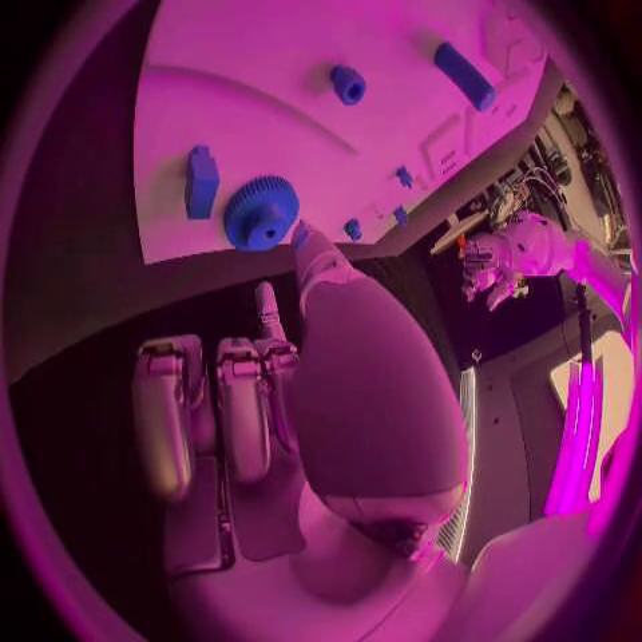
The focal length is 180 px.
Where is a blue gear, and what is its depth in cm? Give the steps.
Position in the image: (261, 213)
Edge pixels: (231, 243), (290, 185)
Apparent size = sqrt((290 - 231)**2 + (243 - 185)**2) = 83 px
Real size ~ 5.5 cm
Depth = focal length * real size / apparent size = 180 * 5.5 / 83 = 11.9 cm
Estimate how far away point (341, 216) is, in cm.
20.4
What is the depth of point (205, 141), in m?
0.06
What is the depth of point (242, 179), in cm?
9.8
